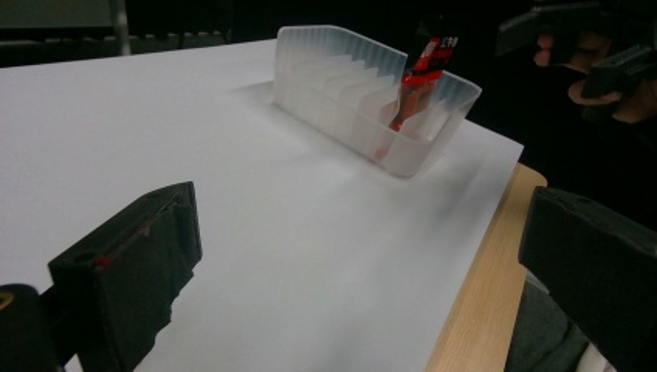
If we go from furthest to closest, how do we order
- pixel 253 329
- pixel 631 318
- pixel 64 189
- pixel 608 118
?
pixel 608 118 → pixel 64 189 → pixel 253 329 → pixel 631 318

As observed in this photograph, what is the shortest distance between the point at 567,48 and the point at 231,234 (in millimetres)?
329

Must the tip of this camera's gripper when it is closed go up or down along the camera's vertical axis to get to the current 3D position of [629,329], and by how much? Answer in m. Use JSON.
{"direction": "down", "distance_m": 0.019}

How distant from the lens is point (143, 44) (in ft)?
6.753

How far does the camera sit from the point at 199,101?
405 millimetres

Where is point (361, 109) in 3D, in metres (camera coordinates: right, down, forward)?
(0.036, -0.083, 0.363)

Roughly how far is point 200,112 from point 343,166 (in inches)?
6.91

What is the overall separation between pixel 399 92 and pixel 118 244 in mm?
335

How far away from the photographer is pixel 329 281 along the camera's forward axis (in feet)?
0.797

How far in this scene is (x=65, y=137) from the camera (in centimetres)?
29.7

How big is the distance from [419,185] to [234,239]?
21.2 centimetres

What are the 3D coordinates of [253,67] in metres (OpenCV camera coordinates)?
(-0.119, -0.188, 0.532)

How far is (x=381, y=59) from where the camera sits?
0.463m

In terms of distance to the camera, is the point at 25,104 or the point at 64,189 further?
the point at 25,104

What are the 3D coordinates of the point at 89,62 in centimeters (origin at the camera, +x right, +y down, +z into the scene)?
(-29.9, -15.4, 41.5)

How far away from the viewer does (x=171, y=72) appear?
45.0 centimetres

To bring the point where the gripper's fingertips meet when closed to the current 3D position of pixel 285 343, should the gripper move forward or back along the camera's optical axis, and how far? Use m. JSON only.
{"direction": "forward", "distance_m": 0.086}

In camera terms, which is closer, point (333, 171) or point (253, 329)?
point (253, 329)

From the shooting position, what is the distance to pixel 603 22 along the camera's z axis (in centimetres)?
26.9

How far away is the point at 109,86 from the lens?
38.3 centimetres

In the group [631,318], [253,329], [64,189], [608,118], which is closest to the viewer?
[631,318]

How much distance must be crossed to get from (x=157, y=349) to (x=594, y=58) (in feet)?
1.320

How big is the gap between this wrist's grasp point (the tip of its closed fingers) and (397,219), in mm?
213

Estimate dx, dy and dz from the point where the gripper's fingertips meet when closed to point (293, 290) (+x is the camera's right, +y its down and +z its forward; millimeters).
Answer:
(-34, 64, 116)

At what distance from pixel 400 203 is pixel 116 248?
29.7 cm

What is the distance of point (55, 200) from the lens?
240 mm

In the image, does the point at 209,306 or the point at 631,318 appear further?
the point at 209,306
